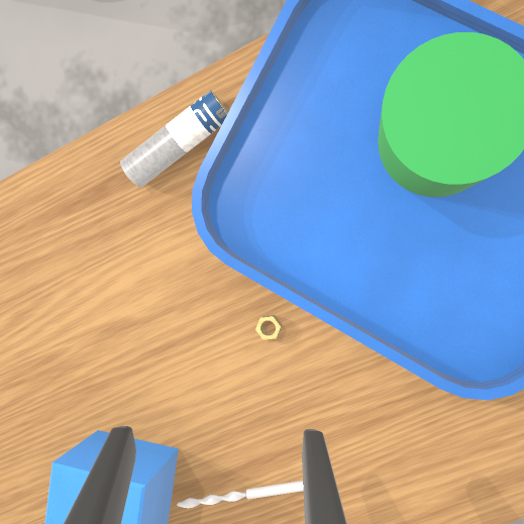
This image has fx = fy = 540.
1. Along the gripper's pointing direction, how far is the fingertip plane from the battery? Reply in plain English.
14.3 centimeters or so.
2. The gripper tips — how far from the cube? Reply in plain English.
Something like 11.4 centimeters.
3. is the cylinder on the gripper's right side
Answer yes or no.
Yes
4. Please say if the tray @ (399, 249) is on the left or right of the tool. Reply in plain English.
Right, as far as I can tell.
